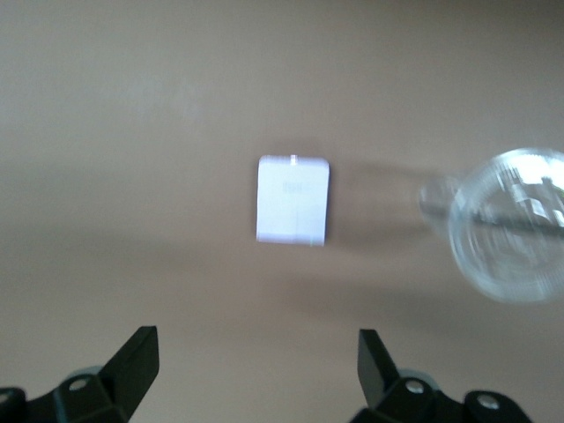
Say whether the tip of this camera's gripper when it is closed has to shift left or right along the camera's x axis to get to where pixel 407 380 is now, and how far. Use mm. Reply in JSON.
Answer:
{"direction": "right", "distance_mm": 50}

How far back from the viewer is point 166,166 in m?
0.379

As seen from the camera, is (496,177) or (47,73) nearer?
(496,177)

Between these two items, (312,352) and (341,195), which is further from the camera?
(312,352)

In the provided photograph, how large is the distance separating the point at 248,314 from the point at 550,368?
1.143 ft

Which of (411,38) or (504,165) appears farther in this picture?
(411,38)

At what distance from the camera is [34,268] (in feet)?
1.348

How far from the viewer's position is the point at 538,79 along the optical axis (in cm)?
33.8

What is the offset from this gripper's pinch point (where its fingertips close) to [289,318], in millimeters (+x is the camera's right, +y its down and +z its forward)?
(17, 63, 233)

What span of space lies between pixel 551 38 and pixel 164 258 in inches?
18.26

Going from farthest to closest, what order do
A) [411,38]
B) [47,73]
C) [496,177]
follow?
1. [47,73]
2. [411,38]
3. [496,177]

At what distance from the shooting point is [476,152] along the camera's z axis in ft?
1.156

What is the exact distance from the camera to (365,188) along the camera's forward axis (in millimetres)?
368

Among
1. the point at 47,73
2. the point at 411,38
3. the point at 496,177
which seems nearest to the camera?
the point at 496,177

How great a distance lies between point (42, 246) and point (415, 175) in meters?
0.439

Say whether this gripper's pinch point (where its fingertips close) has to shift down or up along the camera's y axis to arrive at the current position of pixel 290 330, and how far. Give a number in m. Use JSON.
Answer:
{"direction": "down", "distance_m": 0.079}

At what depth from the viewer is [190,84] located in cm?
36.3

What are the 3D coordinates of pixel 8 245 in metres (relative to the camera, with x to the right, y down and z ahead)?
(-0.334, 0.039, 0.408)

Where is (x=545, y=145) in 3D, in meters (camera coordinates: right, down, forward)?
(0.268, -0.069, 0.347)

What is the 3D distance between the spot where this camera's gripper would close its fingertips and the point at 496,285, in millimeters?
168

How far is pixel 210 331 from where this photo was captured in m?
0.407

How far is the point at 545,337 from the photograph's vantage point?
37.8 cm

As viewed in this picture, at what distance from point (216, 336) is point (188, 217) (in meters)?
0.147

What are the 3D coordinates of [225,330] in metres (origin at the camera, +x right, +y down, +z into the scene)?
(-0.070, 0.141, 0.406)

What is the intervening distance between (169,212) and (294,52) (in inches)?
8.69

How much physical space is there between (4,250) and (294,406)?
0.401 m

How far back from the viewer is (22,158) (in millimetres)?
390
